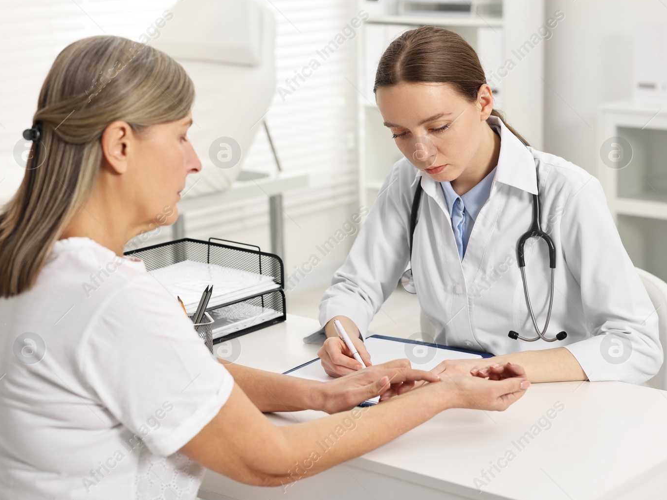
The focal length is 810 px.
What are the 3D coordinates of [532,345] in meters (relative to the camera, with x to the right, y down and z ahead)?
(0.39, 0.19, 1.57)

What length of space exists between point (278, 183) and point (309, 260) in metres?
1.29

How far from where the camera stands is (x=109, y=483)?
38.8 inches

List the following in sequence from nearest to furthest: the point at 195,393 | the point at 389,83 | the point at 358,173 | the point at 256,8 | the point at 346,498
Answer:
the point at 195,393
the point at 346,498
the point at 389,83
the point at 256,8
the point at 358,173

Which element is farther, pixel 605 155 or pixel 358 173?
pixel 358 173

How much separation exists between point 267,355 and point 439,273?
39 centimetres

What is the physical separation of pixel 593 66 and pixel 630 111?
0.48 metres

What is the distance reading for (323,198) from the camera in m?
4.37

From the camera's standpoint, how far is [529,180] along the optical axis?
155cm

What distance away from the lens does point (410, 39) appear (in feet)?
5.09

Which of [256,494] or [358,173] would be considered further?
[358,173]

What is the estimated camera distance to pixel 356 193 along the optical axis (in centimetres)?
454

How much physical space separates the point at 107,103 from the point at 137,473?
18.2 inches

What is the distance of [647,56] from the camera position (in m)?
3.47

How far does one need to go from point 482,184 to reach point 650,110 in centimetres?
208

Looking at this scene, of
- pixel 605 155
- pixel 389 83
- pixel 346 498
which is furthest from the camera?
pixel 605 155

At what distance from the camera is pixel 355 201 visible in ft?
14.9

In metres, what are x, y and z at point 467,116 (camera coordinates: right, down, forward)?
(0.25, -0.25, 1.53)

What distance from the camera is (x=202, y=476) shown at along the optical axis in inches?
43.6

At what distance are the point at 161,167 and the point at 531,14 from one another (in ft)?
9.99

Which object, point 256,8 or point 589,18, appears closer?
point 256,8

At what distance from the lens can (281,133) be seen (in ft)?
13.4

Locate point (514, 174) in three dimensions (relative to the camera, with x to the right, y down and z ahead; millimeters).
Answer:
(349, -146, 1559)
